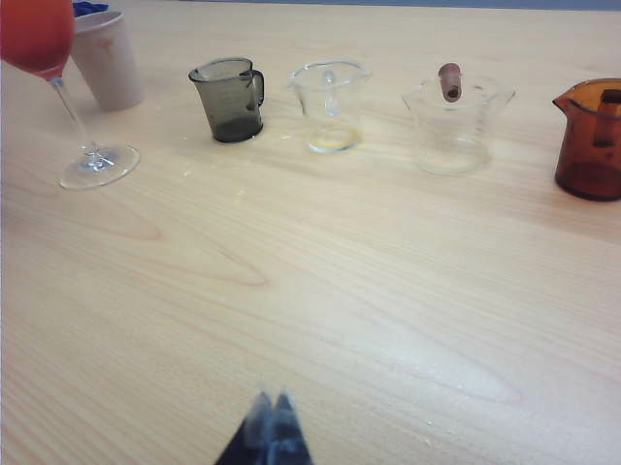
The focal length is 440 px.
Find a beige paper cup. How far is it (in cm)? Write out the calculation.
Position in the image: (102, 55)
Opposite edges: (80, 68), (132, 54)
Apparent size = √((132 − 80)² + (68 − 54)²) = 54 px
Actual size ≈ 5.8 cm
Distance = focal length × actual size / apparent size = 440 × 5.8 / 54 = 47.3 cm
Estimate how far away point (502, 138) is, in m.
0.37
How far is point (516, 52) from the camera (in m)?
0.50
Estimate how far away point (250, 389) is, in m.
0.22
